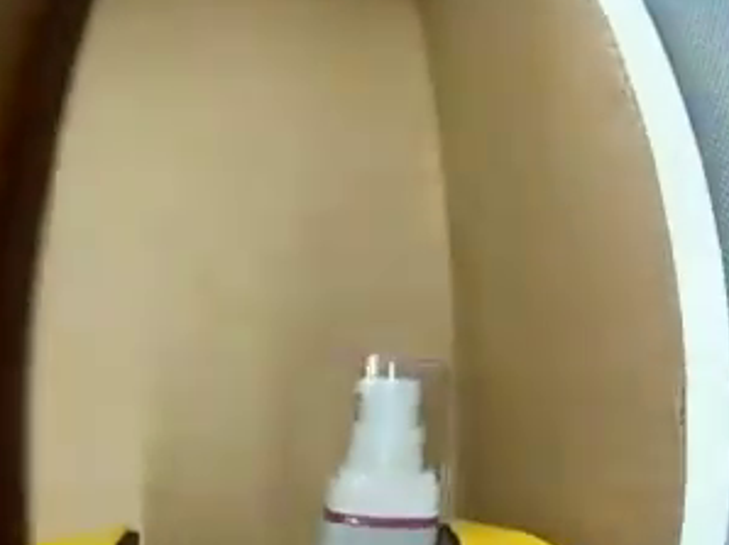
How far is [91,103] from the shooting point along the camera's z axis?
146mm

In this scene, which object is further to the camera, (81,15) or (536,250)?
(81,15)

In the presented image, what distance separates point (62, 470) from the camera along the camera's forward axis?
117 mm

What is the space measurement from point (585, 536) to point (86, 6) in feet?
0.725

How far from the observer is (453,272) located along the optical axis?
163 mm

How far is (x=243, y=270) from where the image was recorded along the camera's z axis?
145mm

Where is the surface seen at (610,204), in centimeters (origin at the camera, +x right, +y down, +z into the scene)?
(4.8, -1.4, 9.2)

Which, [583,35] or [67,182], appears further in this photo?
[67,182]

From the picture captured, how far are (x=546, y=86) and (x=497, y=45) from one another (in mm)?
29

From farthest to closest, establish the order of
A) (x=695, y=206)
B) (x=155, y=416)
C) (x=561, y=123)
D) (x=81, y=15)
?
(x=81, y=15) → (x=155, y=416) → (x=561, y=123) → (x=695, y=206)

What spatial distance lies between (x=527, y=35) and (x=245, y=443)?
0.131 metres

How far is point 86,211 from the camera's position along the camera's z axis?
13.7 centimetres

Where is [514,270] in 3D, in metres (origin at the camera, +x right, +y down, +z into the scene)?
(0.038, -0.001, 0.126)

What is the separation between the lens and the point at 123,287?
0.135 meters

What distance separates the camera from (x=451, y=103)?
0.166 metres

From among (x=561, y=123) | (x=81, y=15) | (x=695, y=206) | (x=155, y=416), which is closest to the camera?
(x=695, y=206)

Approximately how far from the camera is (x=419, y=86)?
180 millimetres

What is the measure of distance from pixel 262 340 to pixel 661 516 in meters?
0.109

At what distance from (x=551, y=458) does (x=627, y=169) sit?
6.1 centimetres

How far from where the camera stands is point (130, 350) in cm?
13.1

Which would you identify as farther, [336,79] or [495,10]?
[336,79]

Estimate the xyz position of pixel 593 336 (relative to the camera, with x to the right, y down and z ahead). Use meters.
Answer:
(0.046, 0.012, 0.095)

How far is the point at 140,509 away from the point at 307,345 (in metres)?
0.066
